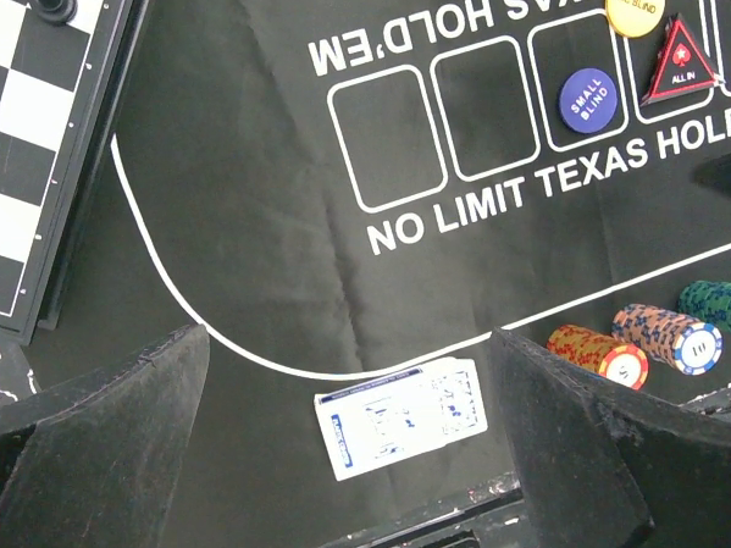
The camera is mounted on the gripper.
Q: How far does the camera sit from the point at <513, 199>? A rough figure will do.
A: approx. 0.38 meters
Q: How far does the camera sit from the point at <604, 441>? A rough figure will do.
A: approx. 0.08 meters
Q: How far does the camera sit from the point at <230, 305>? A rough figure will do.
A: approx. 0.35 meters
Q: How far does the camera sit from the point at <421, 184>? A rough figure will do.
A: approx. 0.36 meters
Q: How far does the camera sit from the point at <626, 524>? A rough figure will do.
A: approx. 0.08 meters
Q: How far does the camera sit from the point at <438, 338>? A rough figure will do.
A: approx. 0.39 meters
